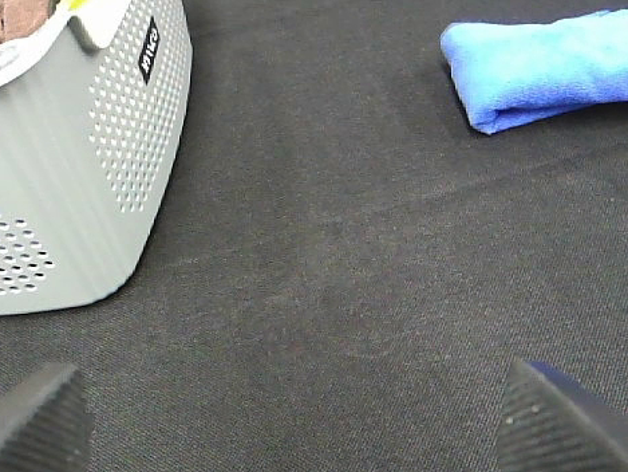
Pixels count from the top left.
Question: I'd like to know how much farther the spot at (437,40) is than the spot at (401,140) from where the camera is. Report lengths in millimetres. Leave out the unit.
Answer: 82

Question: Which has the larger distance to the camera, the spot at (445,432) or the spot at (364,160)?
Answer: spot at (364,160)

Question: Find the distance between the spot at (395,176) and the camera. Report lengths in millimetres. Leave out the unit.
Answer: 510

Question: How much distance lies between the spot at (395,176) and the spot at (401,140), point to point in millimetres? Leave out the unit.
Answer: 42

